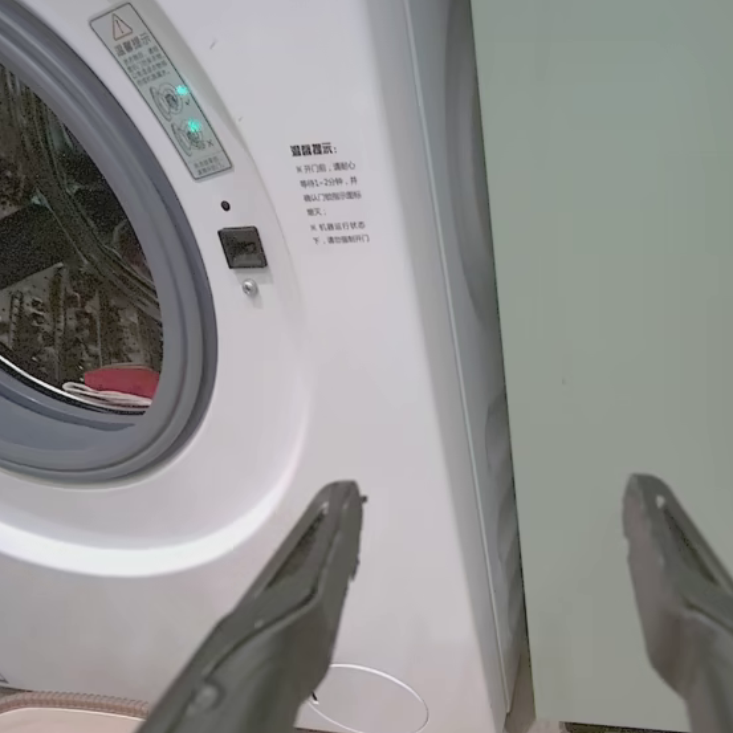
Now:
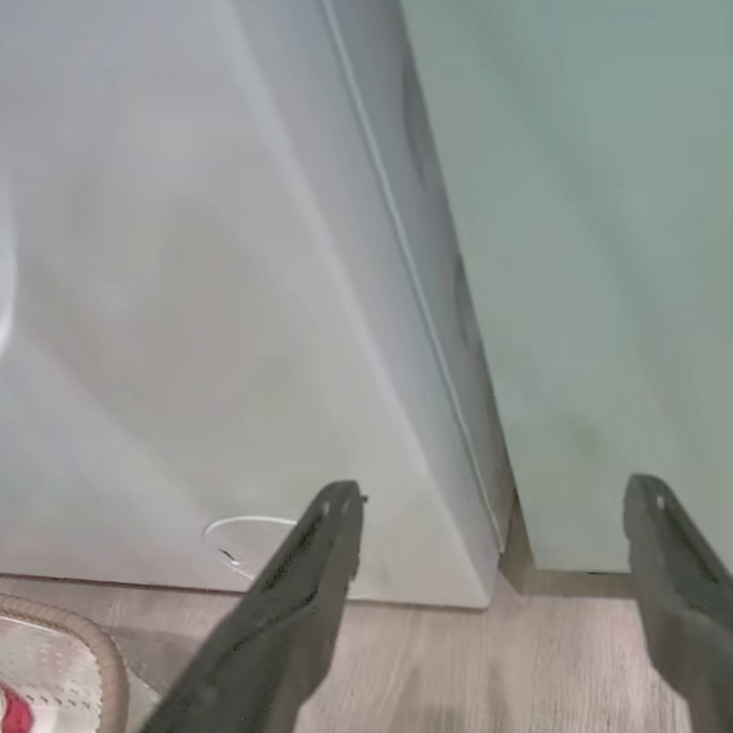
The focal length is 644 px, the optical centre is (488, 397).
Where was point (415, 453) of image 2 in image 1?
[471, 624]
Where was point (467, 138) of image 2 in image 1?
[530, 474]
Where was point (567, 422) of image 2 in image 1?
[565, 610]
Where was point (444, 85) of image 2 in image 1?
[523, 455]
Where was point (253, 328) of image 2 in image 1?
[400, 544]
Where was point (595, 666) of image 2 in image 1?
out of view
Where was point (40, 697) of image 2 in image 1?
out of view
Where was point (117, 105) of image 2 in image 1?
[377, 445]
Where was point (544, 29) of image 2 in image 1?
[567, 442]
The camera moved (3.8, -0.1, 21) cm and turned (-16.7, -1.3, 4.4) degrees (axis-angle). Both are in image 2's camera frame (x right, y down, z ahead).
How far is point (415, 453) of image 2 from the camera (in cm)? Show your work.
Match in image 1: (471, 624)
Lens distortion: small
With the camera's turn undone = (471, 624) rotated by (16.7, 1.3, -4.4) degrees = (496, 428)
Shift in x = 496 - 415 = 81 px
Pixels from centre = 496 - 488 = 8 px
Depth = (focal length * move right - pixels from centre * move ahead) / shift = (644 * 3.8 - 8 * 21) / 81 = (2447.2 - 168) / 81 = 2279.2 / 81 = 28.1 cm
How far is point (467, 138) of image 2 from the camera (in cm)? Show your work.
Match in image 1: (530, 474)
Lens distortion: small
With the camera's turn undone = (530, 474) rotated by (16.7, 1.3, -4.4) degrees = (544, 281)
Shift in y = 281 - 138 = 143 px
Pixels from centre = 281 - 397 = -116 px
Depth = (focal length * move down - pixels from centre * move ahead) / shift = (644 * (-0.1) - (-116) * 21) / 143 = (-64.4 - (-2436)) / 143 = 2371.6 / 143 = 16.6 cm
